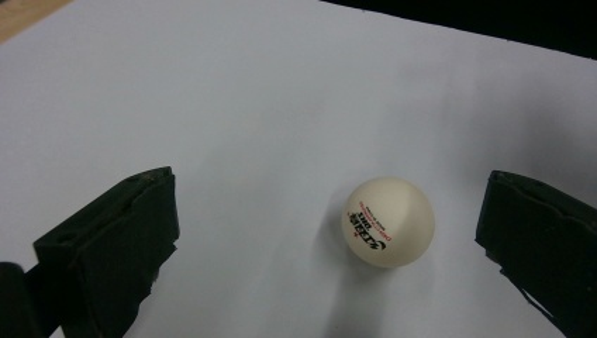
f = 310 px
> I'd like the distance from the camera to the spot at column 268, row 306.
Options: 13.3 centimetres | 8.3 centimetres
13.3 centimetres
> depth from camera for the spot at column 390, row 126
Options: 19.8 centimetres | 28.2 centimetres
19.8 centimetres
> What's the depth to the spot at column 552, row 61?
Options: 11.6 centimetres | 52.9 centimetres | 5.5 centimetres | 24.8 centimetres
24.8 centimetres
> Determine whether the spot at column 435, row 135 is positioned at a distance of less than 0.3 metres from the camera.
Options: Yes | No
Yes
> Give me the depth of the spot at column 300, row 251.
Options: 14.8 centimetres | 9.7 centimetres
14.8 centimetres
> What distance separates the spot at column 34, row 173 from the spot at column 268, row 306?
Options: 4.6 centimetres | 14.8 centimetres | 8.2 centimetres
14.8 centimetres
